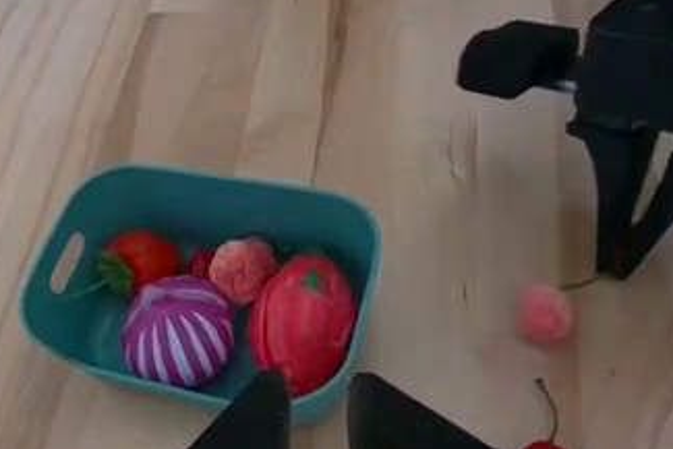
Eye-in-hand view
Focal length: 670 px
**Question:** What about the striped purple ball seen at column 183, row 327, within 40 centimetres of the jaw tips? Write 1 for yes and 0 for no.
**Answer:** 1

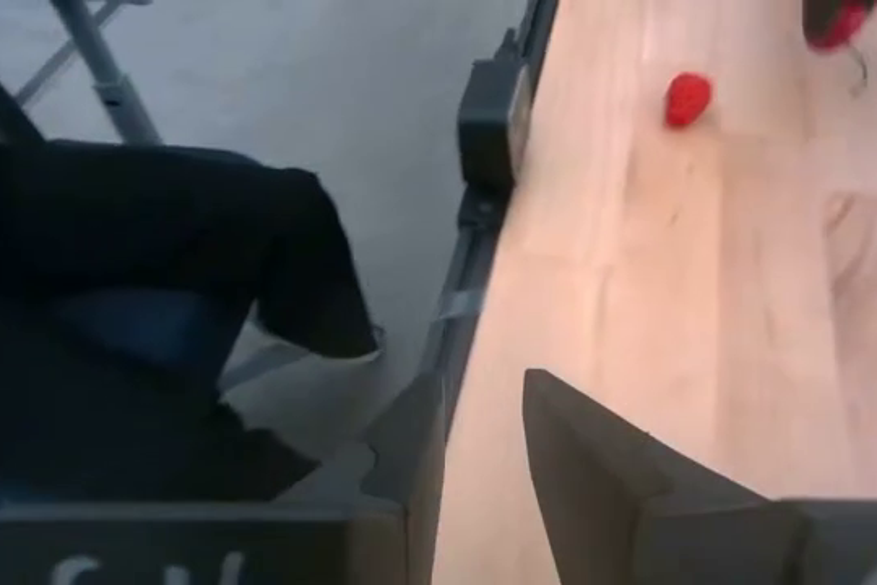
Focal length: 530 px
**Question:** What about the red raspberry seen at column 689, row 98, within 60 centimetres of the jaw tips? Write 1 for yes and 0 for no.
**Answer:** 1

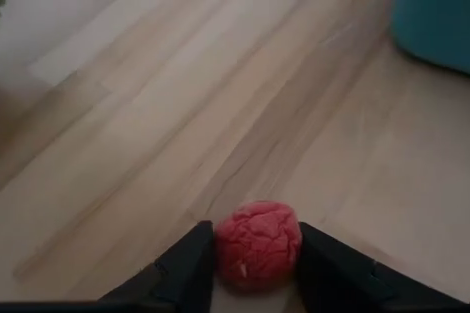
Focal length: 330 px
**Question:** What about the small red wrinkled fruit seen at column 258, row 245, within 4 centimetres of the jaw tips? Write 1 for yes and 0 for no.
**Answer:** 1

